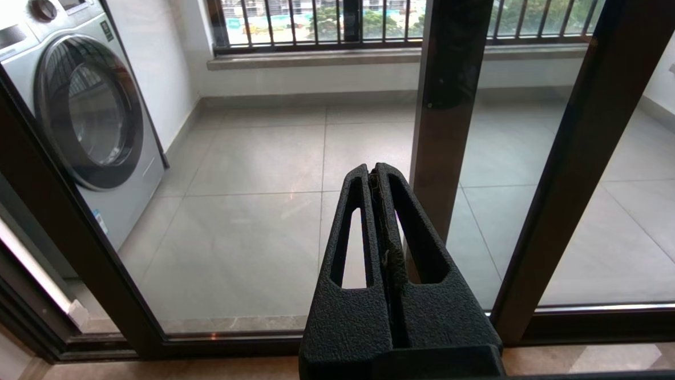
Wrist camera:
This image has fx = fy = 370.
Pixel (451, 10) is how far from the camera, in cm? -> 43 centimetres or so.
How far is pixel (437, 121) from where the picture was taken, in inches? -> Estimated at 21 inches.
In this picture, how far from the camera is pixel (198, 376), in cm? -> Somewhere near 97 centimetres.
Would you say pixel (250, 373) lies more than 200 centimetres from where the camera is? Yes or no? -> no
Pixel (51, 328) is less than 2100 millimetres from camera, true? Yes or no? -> yes
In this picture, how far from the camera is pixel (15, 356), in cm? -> It's roughly 90 centimetres from the lens.
